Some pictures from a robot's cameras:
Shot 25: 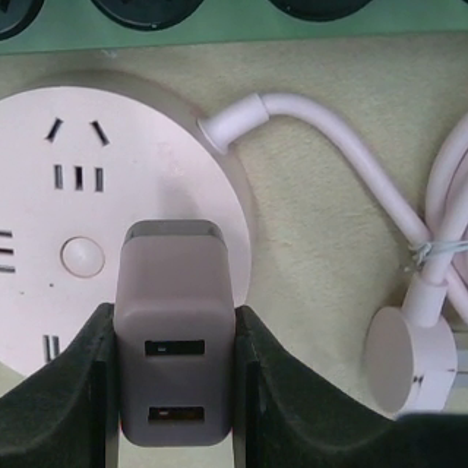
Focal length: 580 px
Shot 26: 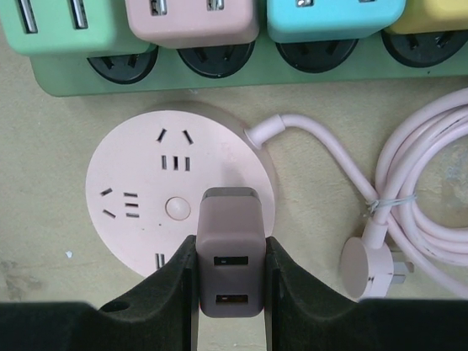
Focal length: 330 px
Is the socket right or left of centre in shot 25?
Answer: Left
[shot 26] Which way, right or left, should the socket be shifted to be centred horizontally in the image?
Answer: Right
